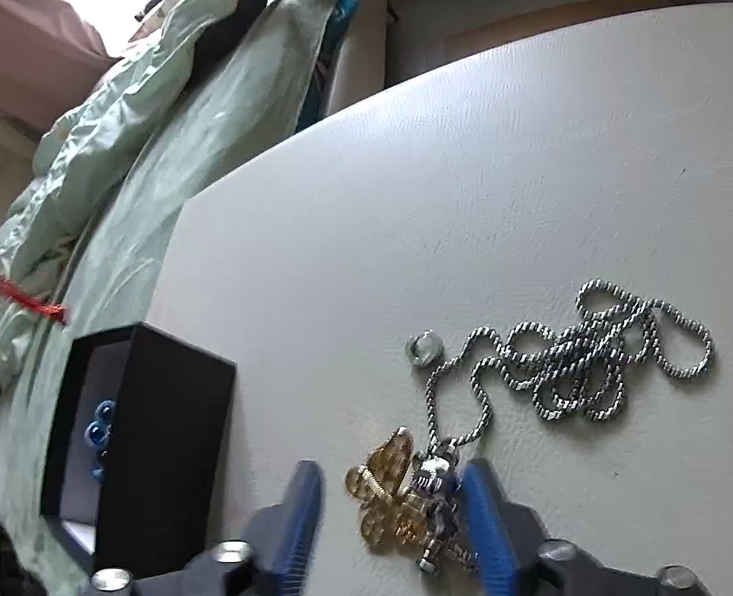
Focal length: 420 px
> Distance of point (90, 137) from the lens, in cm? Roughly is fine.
~59 cm
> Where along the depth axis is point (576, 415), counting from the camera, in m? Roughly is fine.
~0.10 m
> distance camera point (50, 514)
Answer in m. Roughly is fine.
~0.17 m
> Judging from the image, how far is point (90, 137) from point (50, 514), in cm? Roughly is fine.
~67 cm
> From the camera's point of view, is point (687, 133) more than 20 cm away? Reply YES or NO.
NO
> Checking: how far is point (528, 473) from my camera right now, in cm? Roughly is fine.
~10 cm
